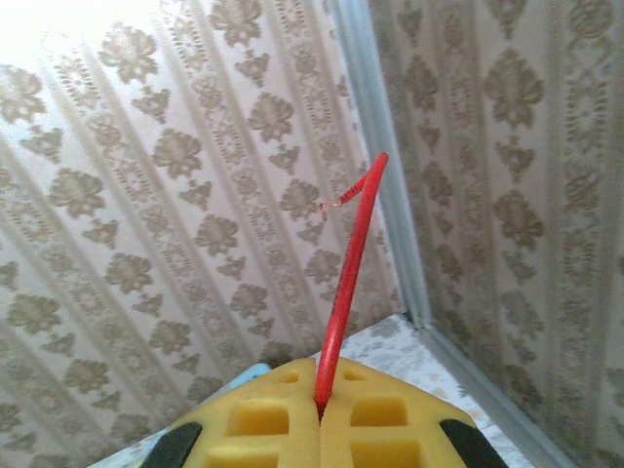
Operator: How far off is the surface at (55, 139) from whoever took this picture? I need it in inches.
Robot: Maybe 18.6 in.
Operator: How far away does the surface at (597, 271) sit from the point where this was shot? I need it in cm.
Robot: Approximately 32.6 cm.
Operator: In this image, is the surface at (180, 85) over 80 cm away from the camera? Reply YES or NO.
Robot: NO
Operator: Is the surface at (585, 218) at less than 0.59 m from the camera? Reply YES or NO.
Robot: YES
